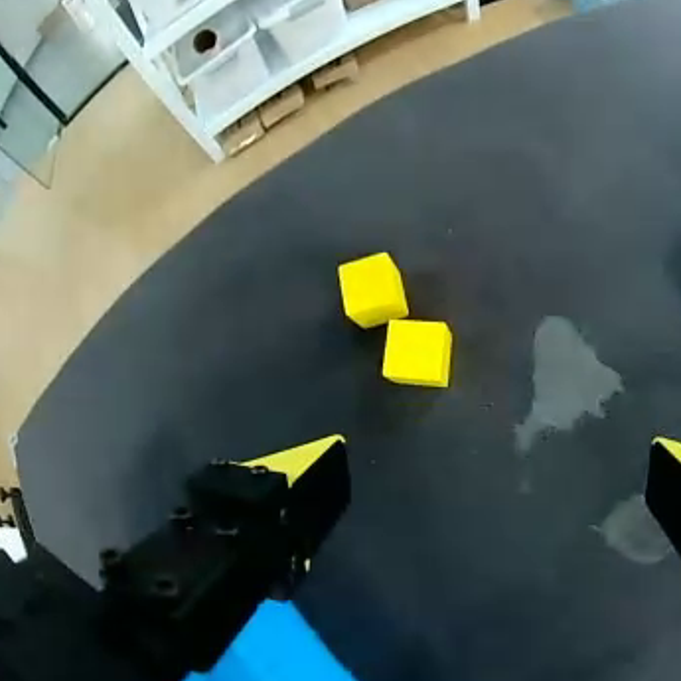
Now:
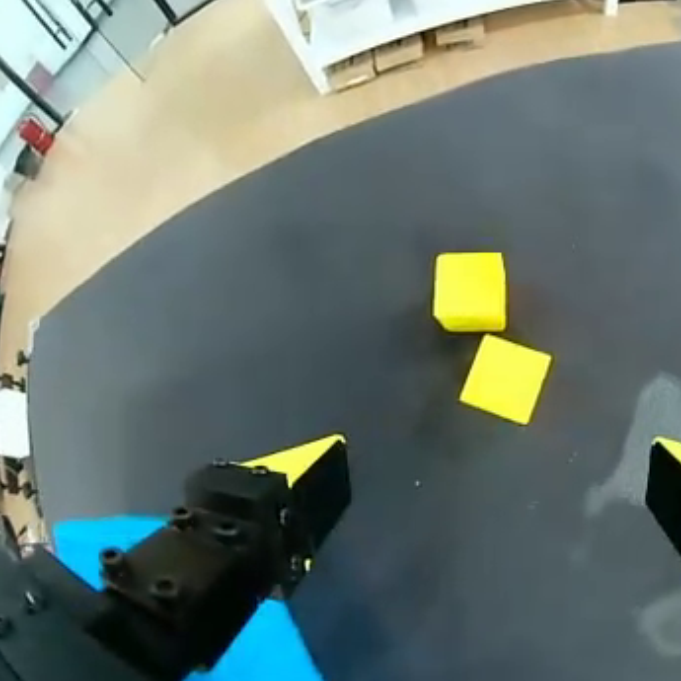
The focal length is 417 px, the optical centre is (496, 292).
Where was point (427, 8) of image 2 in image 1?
[300, 56]
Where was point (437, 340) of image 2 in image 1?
[356, 337]
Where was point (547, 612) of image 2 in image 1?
[517, 548]
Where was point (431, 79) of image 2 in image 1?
[315, 123]
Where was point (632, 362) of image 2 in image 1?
[520, 311]
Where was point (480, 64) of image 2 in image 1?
[358, 97]
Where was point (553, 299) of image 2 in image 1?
[441, 278]
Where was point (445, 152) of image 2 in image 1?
[329, 184]
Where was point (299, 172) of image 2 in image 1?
[214, 232]
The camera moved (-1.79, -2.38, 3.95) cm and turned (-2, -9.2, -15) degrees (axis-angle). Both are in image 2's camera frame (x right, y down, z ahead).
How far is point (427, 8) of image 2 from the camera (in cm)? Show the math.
Same point in image 1: (300, 56)
Lens distortion: too large to triangulate
Depth by eye ≈ 111.5 cm
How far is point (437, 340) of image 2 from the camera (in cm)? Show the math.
Same point in image 1: (356, 337)
Lens distortion: too large to triangulate
Depth by eye ≈ 21.0 cm
